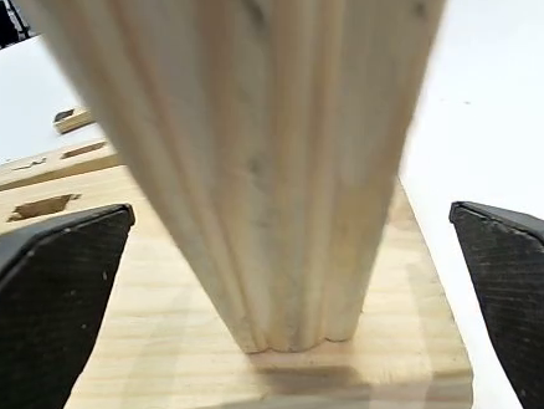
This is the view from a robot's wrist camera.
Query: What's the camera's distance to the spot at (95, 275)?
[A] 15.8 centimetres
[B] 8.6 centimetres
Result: B
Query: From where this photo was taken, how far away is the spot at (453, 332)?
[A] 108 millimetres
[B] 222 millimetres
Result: A
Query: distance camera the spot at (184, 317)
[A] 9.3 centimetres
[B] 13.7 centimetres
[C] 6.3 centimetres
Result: B
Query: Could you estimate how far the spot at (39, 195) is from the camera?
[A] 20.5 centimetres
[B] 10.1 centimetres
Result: A
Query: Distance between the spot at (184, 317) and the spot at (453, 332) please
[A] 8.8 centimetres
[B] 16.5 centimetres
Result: A
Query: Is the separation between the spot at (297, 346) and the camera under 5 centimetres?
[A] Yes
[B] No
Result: B
